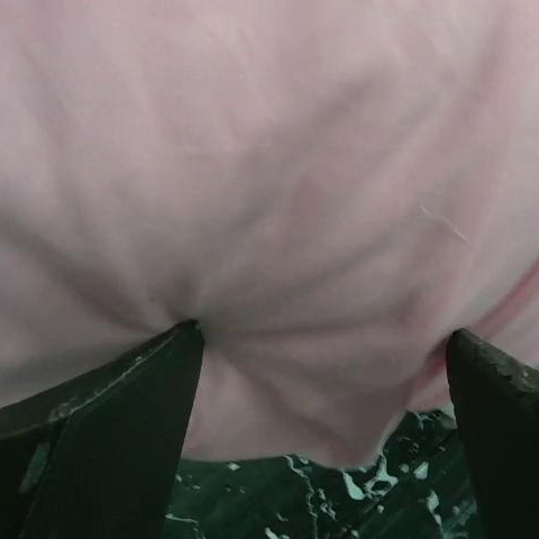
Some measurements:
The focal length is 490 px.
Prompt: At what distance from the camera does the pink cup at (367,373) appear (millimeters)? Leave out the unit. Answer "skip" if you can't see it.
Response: skip

